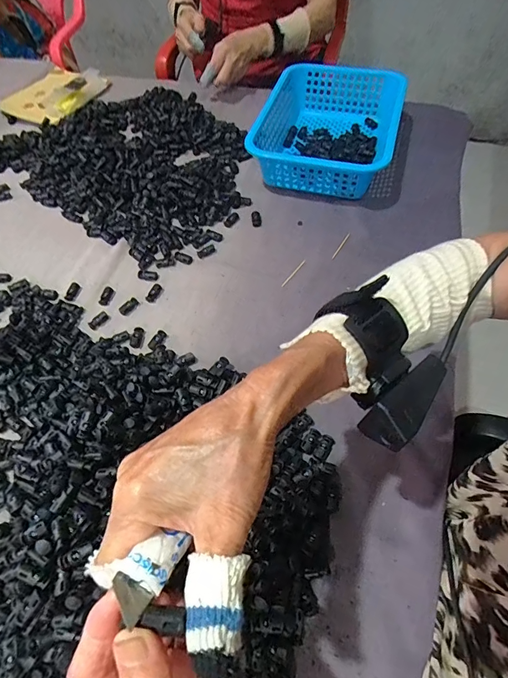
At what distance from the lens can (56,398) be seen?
17.69 inches

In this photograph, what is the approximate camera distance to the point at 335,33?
3.169 ft

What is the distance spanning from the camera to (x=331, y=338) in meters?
0.238

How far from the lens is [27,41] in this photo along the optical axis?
1.086m

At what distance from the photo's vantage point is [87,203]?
669mm

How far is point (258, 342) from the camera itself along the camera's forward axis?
51.5cm

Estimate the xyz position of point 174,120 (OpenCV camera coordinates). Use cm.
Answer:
(-15.1, -41.3, 76.5)

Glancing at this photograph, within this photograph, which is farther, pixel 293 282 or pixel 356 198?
pixel 356 198

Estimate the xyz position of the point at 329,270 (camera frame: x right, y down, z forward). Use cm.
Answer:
(10.8, -9.8, 57.9)

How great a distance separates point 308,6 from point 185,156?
494 millimetres

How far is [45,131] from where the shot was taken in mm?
779

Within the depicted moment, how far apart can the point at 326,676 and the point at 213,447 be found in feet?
0.904

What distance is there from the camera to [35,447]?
1.364 ft

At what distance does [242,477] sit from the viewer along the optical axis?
18.5 centimetres

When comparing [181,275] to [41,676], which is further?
[181,275]

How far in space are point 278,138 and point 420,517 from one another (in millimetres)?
640

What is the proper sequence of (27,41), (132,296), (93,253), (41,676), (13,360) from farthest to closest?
1. (27,41)
2. (93,253)
3. (132,296)
4. (13,360)
5. (41,676)

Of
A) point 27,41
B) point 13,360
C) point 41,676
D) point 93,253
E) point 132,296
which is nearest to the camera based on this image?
point 41,676

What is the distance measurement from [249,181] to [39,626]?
0.646 meters

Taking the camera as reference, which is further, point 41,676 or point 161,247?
point 161,247

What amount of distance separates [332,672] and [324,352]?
11.28 inches

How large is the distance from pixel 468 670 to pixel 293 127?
80.2 centimetres

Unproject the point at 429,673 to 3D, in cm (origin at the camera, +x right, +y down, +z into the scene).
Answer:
(13.6, 25.9, 31.2)
